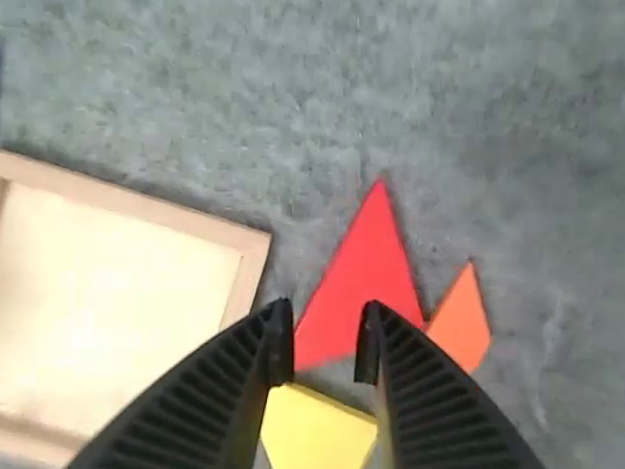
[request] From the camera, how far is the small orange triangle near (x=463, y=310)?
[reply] It's 0.231m away.
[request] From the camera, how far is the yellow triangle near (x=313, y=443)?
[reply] It's 0.233m away.
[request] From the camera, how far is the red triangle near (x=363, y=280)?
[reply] It's 0.231m away.
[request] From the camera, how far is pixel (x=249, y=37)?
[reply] It's 0.231m away.
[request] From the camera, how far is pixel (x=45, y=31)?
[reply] It's 0.232m away.
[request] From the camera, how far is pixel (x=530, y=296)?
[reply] It's 0.234m away.
